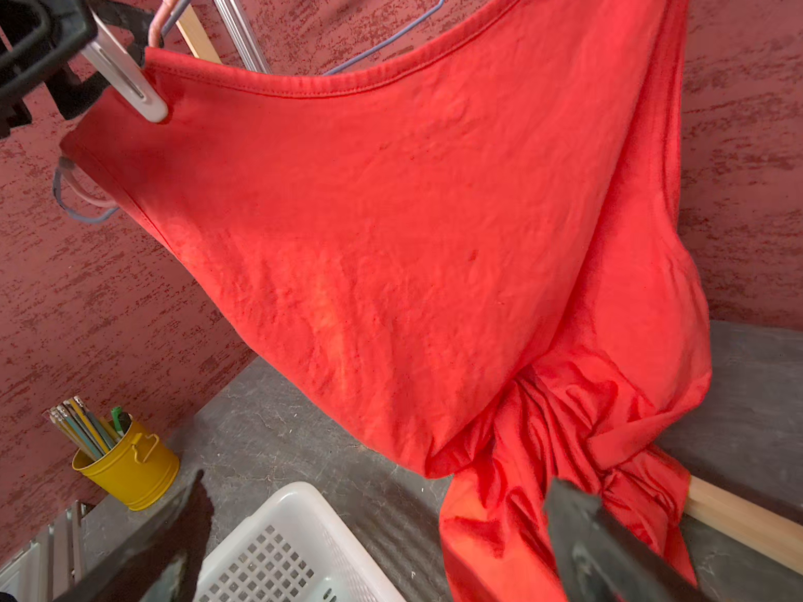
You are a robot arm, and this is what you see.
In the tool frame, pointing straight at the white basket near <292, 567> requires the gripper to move down.
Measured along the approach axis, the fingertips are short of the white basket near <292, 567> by 145 millimeters.
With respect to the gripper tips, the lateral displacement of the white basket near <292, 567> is 86 millimeters to the left.
